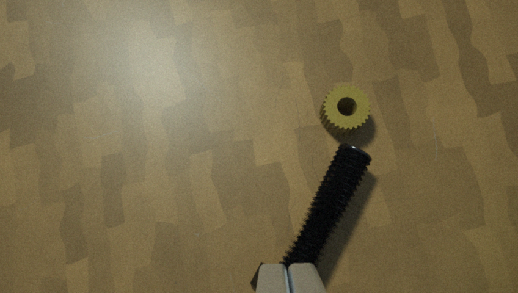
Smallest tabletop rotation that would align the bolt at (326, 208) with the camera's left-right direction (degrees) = 61°
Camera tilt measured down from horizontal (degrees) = 78°
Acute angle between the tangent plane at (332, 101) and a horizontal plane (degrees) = 0°
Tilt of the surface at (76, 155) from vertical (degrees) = 90°
